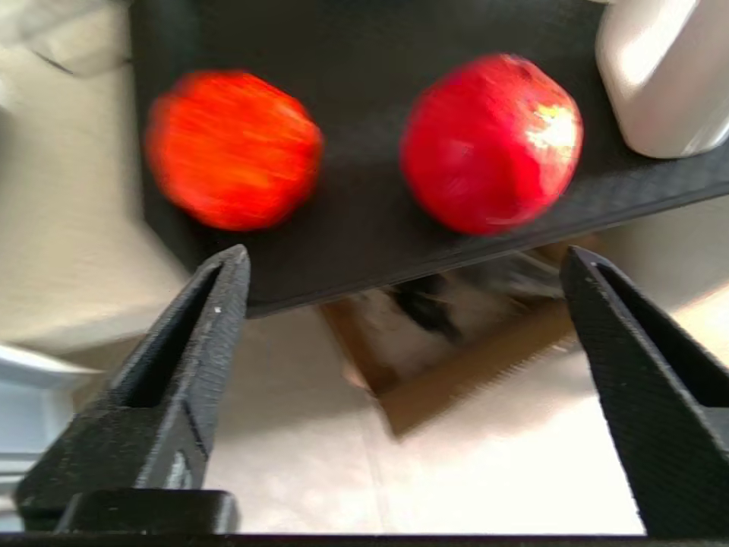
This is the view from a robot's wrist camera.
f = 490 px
Could you estimate how far the black tray at <349, 251> is from the camera? 28.0 cm.
What depth would a depth sensor at the camera report for the surface at <723, 43>? 21.4 cm.
depth of the surface at <145, 61> relative to the surface at <266, 183>, how much more 7.7 cm.
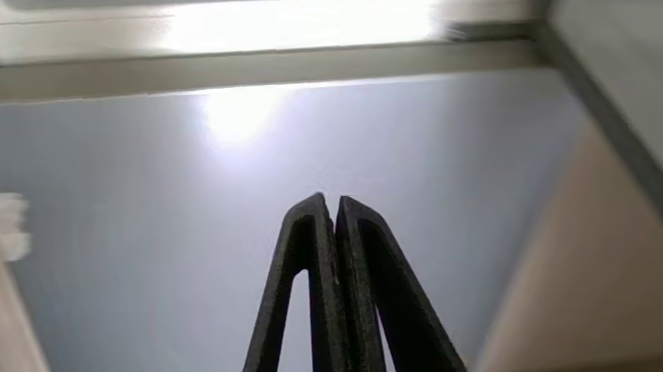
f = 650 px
Could you estimate how far the surface at <137, 279> is from the camera? 72.0 cm.
What depth would a depth sensor at the camera report for the surface at <616, 39>? 58.7 cm.
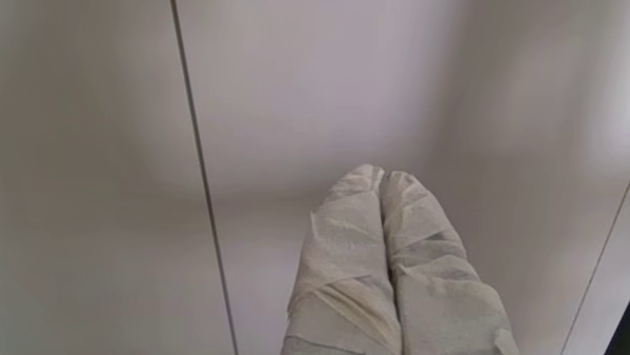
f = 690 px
Could you estimate how far the surface at <98, 248> is from the camera? 75.6 cm.
What depth would a depth sensor at the camera report for the surface at <625, 216>? 80.2 cm.
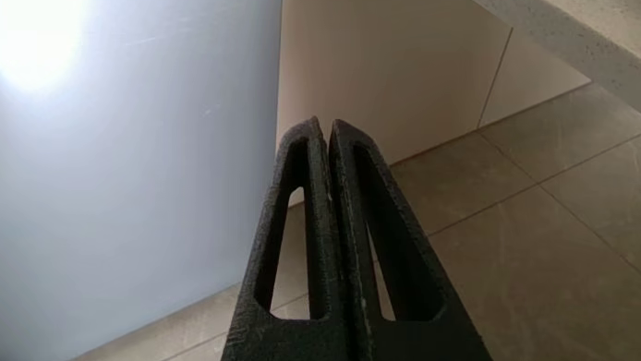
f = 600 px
Could you estimate how far the surface at <586, 142> is from the camera? 162.2 cm.
What depth would a depth sensor at the camera report for the bottom door panel at <33, 147>? 75.7 cm.
